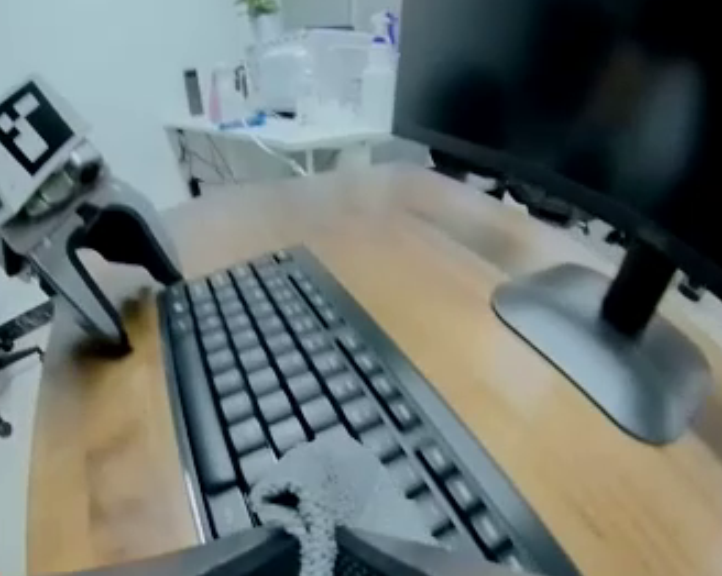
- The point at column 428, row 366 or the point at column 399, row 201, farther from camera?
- The point at column 399, row 201.
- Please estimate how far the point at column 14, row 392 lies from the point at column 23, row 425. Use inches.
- 9.8 inches.
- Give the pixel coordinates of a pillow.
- Not in this picture.
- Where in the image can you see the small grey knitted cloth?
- column 315, row 563
